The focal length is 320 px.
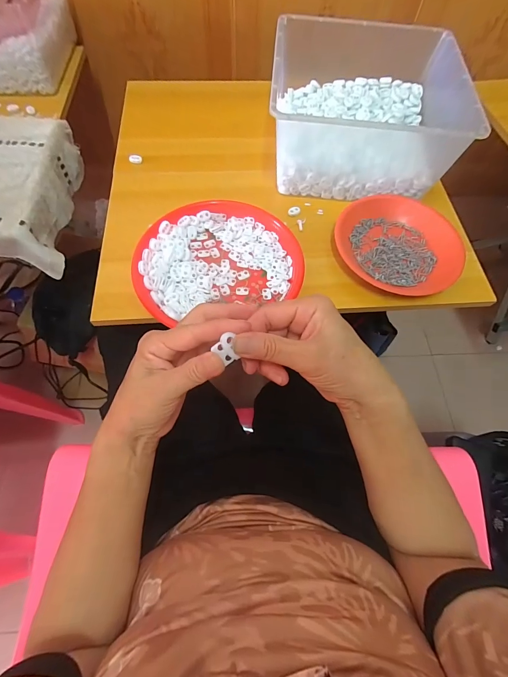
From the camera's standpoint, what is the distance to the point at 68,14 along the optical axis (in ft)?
2.192

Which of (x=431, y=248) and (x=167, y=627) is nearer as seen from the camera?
(x=167, y=627)

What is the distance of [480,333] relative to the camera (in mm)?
1009

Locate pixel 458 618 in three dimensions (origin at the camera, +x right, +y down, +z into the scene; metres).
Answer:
(0.145, 0.198, 0.226)

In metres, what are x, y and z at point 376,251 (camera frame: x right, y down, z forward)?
(0.194, -0.137, 0.504)

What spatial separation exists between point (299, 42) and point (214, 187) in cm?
28.2

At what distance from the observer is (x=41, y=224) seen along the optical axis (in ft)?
1.778

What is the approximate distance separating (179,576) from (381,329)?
66.4 centimetres

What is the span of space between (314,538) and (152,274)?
374 millimetres

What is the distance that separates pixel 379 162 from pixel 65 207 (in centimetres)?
56.9

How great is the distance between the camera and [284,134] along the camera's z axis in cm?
56.5

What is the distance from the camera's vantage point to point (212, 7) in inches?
28.32

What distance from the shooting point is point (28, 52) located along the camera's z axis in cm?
57.3

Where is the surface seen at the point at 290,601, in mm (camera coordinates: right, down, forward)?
(28, 198, 240)

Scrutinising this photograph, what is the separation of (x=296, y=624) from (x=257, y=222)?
1.584 feet

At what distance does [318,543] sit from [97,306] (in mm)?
398

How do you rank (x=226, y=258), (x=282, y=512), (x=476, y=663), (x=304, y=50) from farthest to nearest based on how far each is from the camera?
(x=304, y=50), (x=226, y=258), (x=282, y=512), (x=476, y=663)

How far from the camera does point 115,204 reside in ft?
1.725

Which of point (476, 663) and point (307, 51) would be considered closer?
point (476, 663)

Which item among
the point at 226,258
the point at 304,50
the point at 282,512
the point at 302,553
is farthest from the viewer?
the point at 304,50

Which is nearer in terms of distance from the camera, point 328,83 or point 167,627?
point 167,627

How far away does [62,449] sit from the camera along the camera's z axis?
1.243ft

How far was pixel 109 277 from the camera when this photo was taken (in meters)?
0.477
